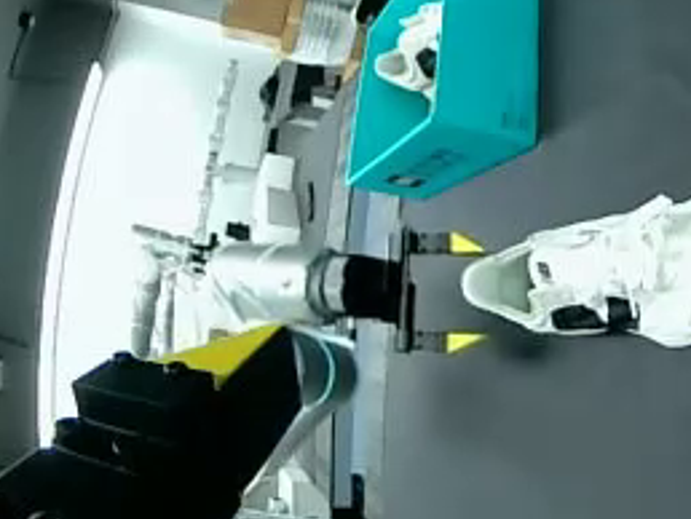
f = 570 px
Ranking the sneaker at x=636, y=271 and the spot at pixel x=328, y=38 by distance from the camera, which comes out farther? That's the spot at pixel x=328, y=38.
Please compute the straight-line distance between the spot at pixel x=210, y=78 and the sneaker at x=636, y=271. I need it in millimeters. Just about 5056 mm.
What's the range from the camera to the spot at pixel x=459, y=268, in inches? I'd estimate 31.7 in.
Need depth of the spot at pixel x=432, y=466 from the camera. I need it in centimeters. The camera is 83.5 cm from the spot at pixel x=432, y=466.
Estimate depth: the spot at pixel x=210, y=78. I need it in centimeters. 491.6 cm or so.
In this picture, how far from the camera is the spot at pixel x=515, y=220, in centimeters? Maybe 66.4 cm.
